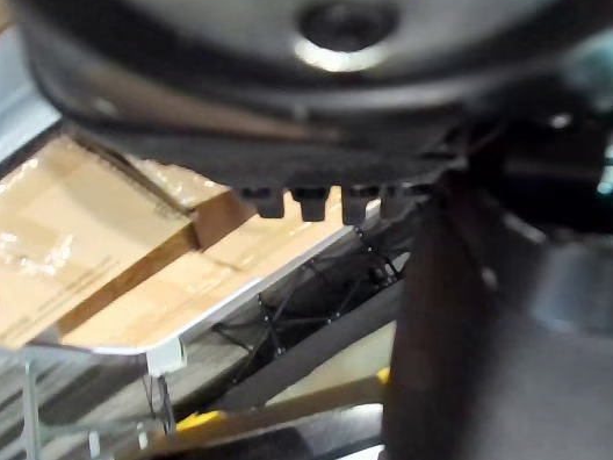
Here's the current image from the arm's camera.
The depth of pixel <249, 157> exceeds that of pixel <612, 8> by 28 mm.
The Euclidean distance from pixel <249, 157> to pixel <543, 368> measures 57 mm.
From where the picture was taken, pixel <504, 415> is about 45 mm away.
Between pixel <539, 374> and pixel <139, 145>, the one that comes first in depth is pixel <539, 374>.
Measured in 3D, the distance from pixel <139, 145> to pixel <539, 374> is 72 mm.
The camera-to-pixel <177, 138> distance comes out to 60 mm.
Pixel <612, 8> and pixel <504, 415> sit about 52 mm from each other.
